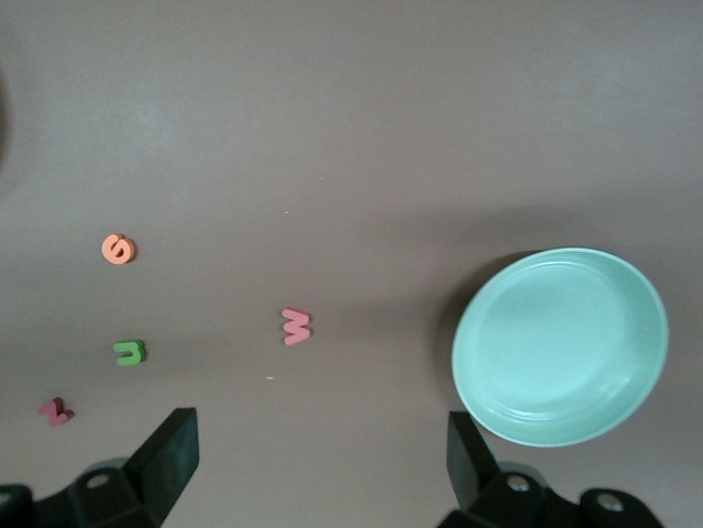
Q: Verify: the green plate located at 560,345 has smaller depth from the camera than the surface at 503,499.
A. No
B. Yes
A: A.
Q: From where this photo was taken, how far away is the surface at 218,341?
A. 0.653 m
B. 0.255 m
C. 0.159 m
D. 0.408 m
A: D.
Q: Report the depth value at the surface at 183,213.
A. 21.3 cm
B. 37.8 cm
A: B.
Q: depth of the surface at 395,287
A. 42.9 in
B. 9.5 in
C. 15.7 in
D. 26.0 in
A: C.
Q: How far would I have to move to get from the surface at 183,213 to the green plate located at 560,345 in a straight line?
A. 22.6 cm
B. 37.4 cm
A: B.
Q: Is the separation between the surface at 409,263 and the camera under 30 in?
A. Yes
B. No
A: A.
